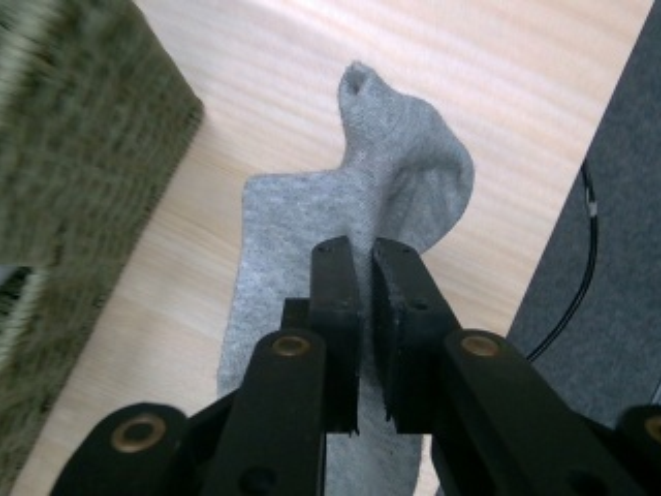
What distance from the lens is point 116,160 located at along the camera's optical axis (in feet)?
0.543

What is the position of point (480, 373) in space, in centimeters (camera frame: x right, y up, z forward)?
(2.2, -1.8, 6.6)

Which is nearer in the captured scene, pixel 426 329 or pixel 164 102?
pixel 426 329

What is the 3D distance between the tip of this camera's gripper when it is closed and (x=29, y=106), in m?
0.094

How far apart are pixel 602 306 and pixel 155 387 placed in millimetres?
930

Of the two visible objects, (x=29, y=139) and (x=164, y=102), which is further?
(x=164, y=102)

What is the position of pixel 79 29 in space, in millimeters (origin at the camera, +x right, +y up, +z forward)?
(-66, 57, 115)

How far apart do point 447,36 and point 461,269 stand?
4.66 inches

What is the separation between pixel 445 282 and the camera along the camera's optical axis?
227mm

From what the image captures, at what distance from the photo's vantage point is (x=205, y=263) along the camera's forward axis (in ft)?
0.735

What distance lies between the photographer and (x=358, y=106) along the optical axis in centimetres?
12.4

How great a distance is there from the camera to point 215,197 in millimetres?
224

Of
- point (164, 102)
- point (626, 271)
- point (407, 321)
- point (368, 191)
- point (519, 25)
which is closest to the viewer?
point (407, 321)

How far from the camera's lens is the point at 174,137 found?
203 mm

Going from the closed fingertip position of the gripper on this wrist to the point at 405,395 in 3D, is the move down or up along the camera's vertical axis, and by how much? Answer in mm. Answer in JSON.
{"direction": "down", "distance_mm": 20}

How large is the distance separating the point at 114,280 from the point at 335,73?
15.0cm

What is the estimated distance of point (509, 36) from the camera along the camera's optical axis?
22.8 cm

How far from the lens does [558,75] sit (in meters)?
0.229

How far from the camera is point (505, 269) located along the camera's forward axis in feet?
0.746

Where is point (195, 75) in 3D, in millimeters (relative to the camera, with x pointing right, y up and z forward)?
(-68, 87, 224)

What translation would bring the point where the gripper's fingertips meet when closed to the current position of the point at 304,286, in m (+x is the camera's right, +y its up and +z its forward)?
(-0.014, -0.004, 0.014)

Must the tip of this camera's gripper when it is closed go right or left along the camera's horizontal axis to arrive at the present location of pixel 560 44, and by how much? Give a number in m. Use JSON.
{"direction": "right", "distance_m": 0.111}

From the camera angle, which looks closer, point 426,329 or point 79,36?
point 426,329

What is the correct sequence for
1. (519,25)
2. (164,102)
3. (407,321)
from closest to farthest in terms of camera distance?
(407,321) < (164,102) < (519,25)

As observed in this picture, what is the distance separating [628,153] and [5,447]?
1.060 m

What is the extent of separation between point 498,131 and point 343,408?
0.191 meters

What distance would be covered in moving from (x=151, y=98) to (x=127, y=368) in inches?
5.29
